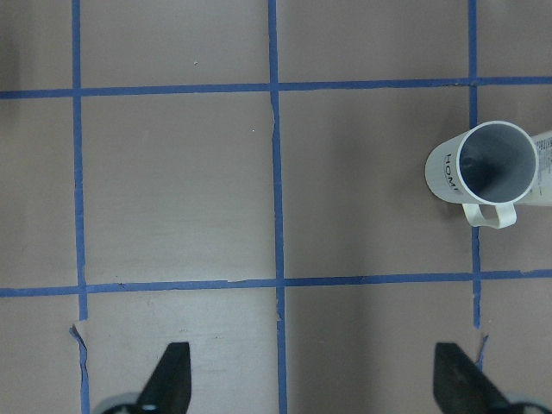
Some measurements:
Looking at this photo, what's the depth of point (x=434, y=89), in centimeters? 48.4 centimeters
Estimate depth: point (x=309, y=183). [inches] 19.0 inches
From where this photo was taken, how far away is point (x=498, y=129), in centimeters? 40.4 centimeters
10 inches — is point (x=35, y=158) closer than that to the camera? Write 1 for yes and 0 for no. 0
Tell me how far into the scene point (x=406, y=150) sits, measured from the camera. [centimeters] 48.4 centimeters
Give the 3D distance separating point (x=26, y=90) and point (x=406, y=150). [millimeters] 464 millimeters
